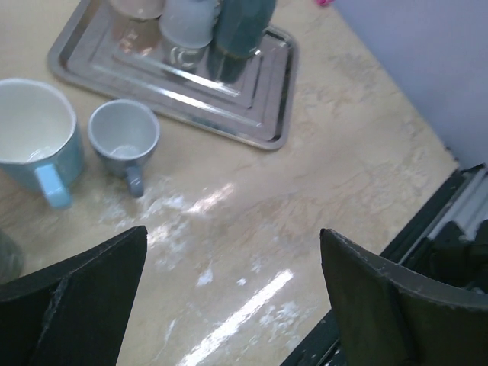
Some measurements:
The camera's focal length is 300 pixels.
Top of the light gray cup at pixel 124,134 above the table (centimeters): 8.7
